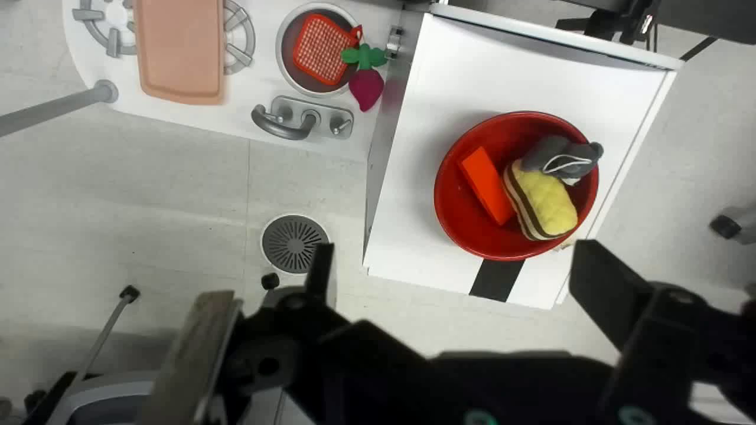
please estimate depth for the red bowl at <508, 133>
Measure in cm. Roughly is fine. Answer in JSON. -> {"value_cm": 44}
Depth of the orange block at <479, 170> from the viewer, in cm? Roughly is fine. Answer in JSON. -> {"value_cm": 46}
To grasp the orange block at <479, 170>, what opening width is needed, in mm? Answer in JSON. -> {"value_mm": 32}
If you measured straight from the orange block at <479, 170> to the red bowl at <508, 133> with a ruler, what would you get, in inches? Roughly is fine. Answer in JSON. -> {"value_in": 2}
